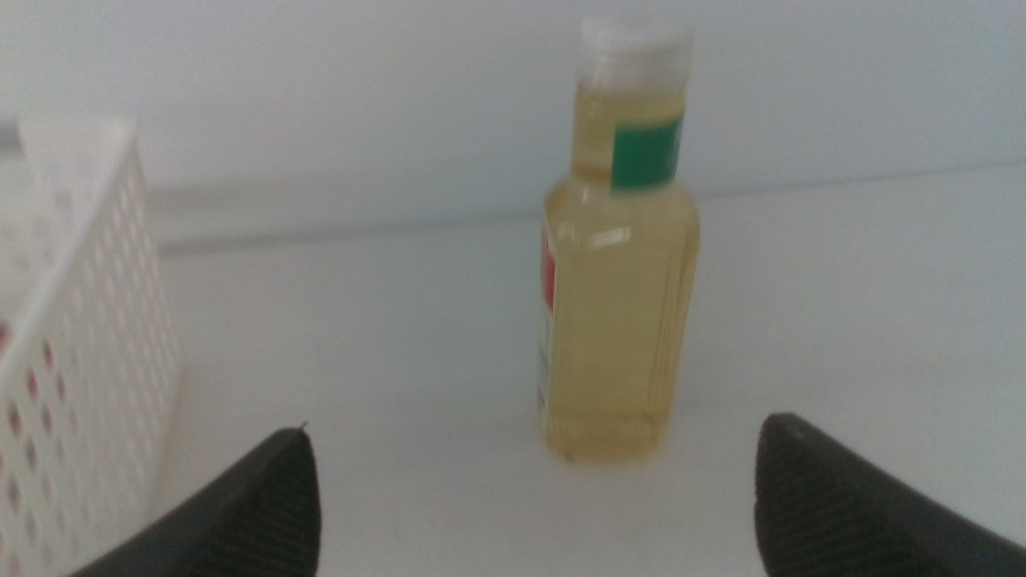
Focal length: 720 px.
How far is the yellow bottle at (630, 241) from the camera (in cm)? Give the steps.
Physical span ≈ 6.3 cm
Edge pixels: (542, 239), (699, 244)
Apparent span = sqrt((699 - 542)^2 + (244 - 239)^2) = 157 px
Depth = focal length * physical span / apparent span = 720 * 6.3 / 157 = 28.9 cm
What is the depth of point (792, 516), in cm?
10.5
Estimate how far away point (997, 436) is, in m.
0.377
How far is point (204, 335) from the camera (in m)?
0.447
